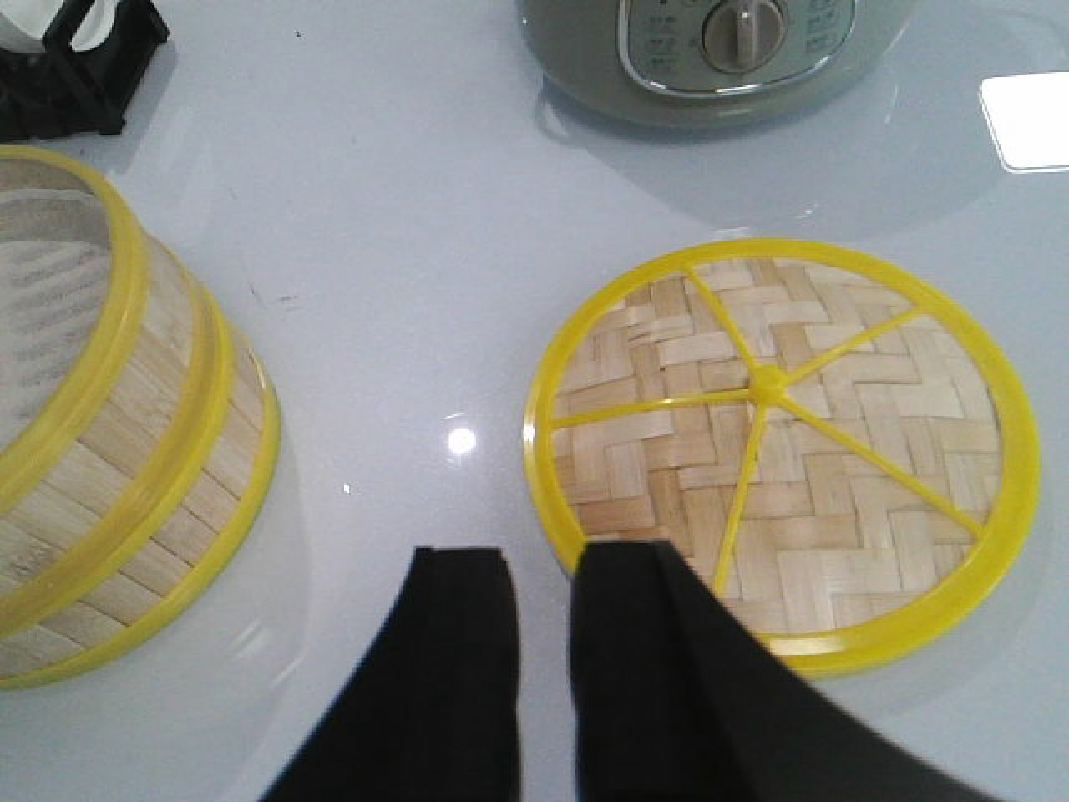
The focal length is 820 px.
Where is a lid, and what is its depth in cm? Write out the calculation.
Position in the image: (779, 446)
Endpoints: (554, 338), (1021, 547)
Apparent span = √((1021 − 554)² + (547 − 338)²) = 512 px
Physical span ≈ 22.0 cm
Depth = focal length × physical span / apparent span = 820 × 22.0 / 512 = 35.2 cm
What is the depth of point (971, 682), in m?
0.320
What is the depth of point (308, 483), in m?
0.415
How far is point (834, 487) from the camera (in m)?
0.337
